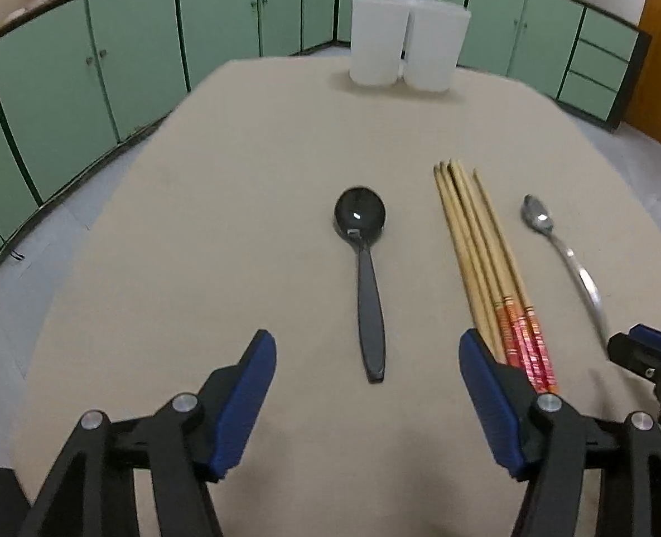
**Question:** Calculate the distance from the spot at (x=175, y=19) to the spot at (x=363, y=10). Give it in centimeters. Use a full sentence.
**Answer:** The Euclidean distance from the spot at (x=175, y=19) to the spot at (x=363, y=10) measures 133.6 cm.

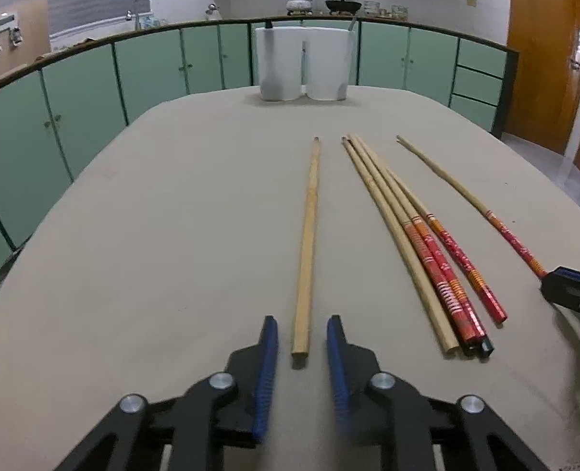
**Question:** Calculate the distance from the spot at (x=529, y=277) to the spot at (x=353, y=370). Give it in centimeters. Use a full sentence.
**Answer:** The Euclidean distance from the spot at (x=529, y=277) to the spot at (x=353, y=370) measures 15.0 cm.

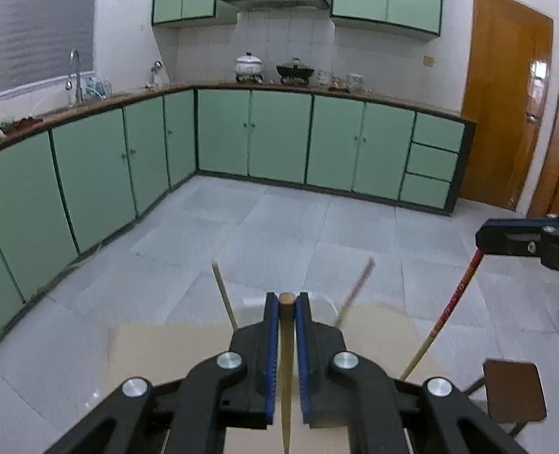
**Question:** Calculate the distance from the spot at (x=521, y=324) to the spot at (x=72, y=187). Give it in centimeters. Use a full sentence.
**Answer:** The Euclidean distance from the spot at (x=521, y=324) to the spot at (x=72, y=187) measures 241.8 cm.

